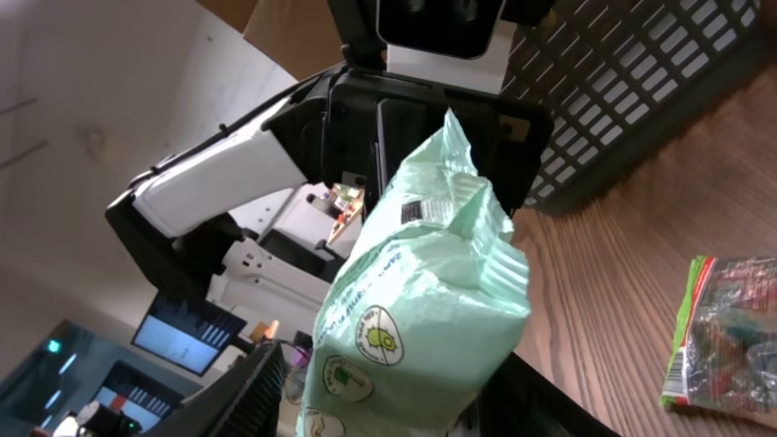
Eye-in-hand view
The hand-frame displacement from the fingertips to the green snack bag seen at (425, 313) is 0.8 centimeters right, 2.6 centimeters up and 1.5 centimeters back.
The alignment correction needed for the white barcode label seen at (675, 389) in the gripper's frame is 22.6 centimeters right and 17.7 centimeters down.
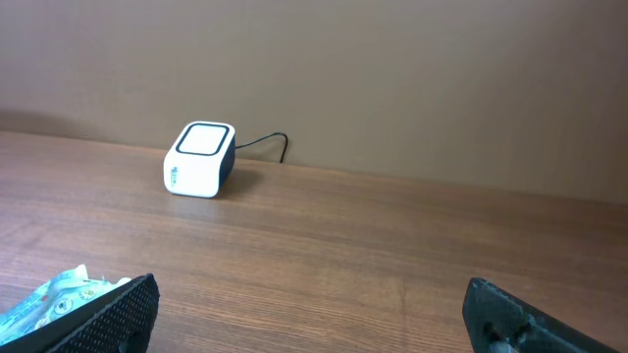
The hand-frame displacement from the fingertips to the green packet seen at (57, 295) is 21.8 centimeters left, 13.4 centimeters down and 12.9 centimeters forward.
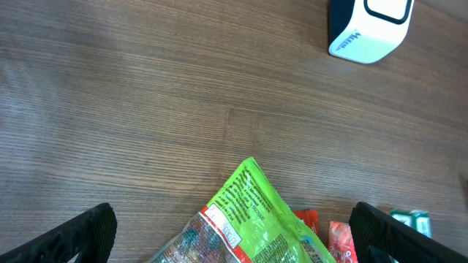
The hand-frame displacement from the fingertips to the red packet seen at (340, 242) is 11.4 centimeters right, 14.5 centimeters down and 10.4 centimeters forward.
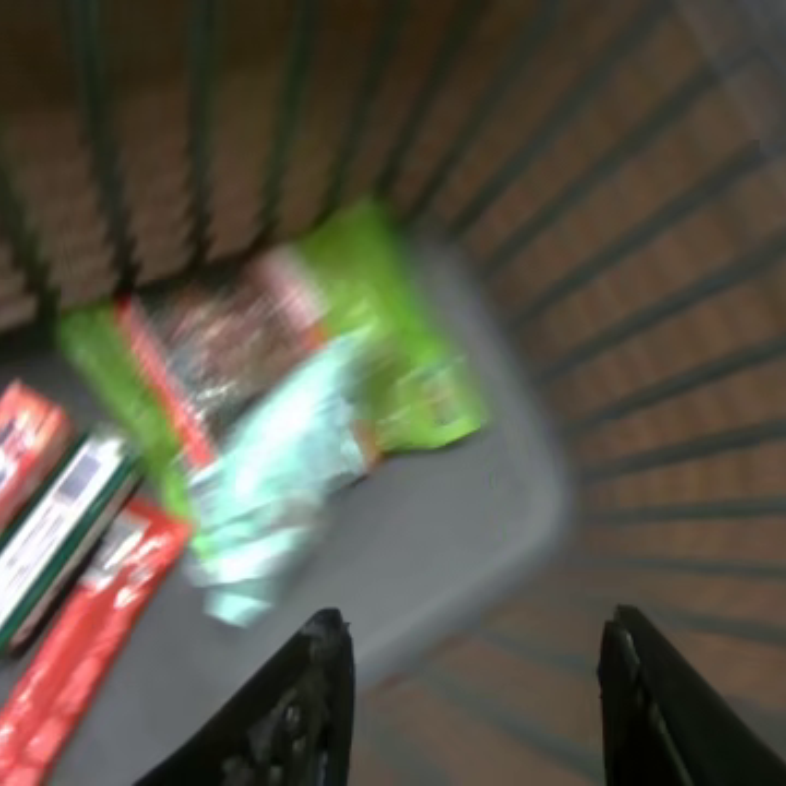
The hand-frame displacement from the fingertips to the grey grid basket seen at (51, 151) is 14.5 centimeters left, 4.2 centimeters up and 17.8 centimeters forward.
